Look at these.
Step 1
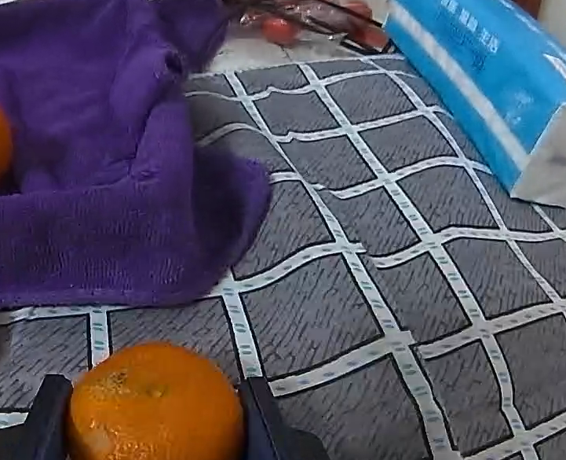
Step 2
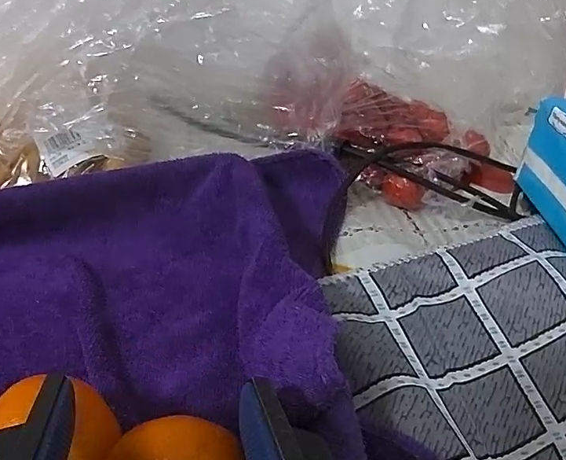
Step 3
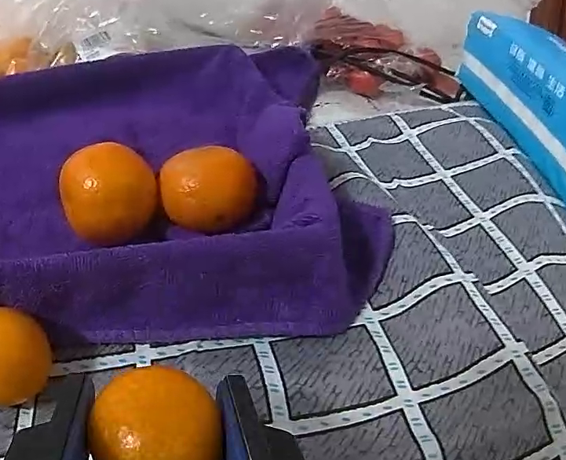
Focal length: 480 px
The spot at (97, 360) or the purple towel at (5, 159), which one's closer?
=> spot at (97, 360)
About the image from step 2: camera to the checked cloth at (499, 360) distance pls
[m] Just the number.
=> 0.178
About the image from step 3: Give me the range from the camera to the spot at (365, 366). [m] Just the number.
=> 0.161
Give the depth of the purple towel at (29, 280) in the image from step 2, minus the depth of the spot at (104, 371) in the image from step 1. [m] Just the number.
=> 0.113
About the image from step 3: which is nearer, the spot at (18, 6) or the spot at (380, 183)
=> spot at (380, 183)
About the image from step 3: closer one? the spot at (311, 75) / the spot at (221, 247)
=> spot at (221, 247)
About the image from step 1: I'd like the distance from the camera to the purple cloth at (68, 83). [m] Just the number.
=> 0.232
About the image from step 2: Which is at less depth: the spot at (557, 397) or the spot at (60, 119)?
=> spot at (557, 397)
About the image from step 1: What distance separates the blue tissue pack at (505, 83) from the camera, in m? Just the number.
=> 0.201
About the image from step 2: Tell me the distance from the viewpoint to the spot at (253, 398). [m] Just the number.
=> 0.103
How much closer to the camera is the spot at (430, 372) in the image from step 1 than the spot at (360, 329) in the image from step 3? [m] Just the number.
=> 0.039
